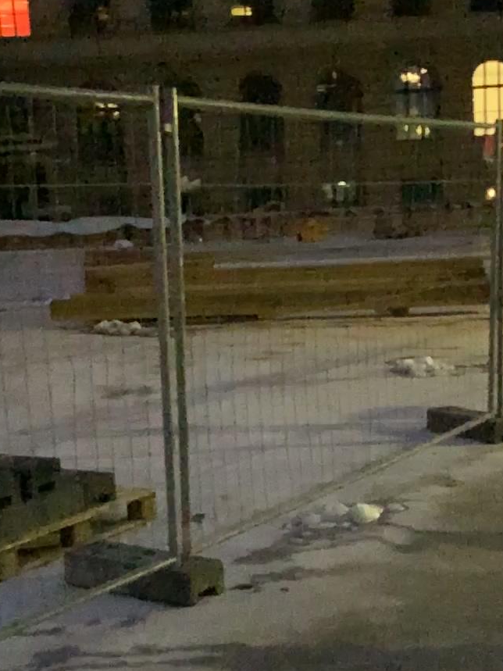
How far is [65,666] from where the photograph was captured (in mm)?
4144

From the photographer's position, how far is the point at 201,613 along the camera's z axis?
4.60 metres

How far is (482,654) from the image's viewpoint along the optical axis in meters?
4.14

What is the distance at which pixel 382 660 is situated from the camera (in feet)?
13.5
